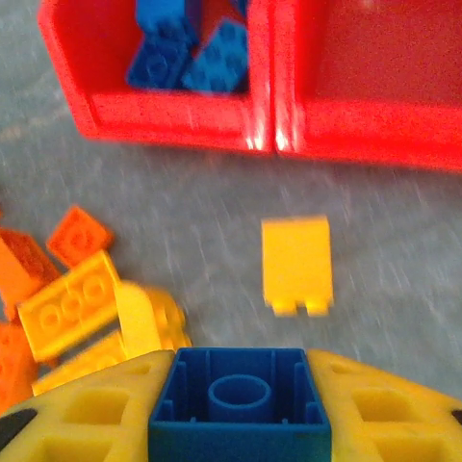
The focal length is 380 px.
If a cover slid in from the right edge of the image, would the blue lego @ column 249, row 425 be hidden before or after the yellow rectangular block @ column 106, row 353? Before.
Would an on-camera flash light the small yellow plastic building block @ column 296, row 255 less strongly than the blue lego @ column 249, row 425? Yes.
Looking through the camera, which side of the small yellow plastic building block @ column 296, row 255 does the yellow rectangular block @ column 106, row 353 sit on, right or left? Left.
